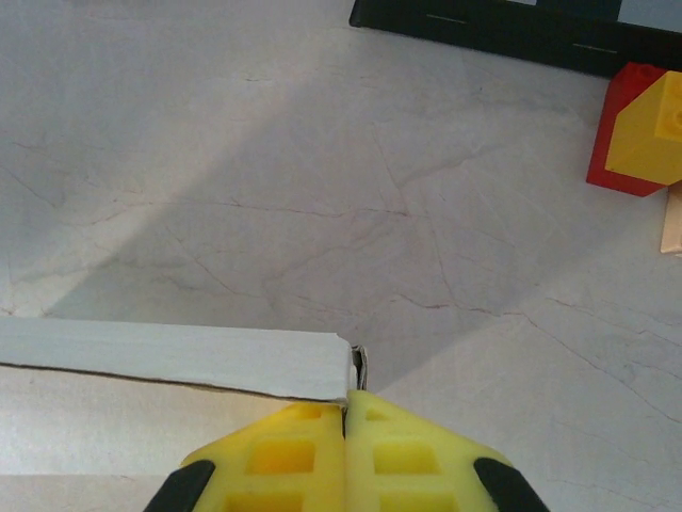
The up/down offset of the yellow brick seen at (645,149) from the tool axis, in the end effector's frame, is 3 centimeters up.
The TCP must translate sideways to align with the yellow brick seen at (645,149), by 14 centimeters right.
The approach depth from the fingertips to the yellow brick seen at (645,149) is about 12 centimeters.
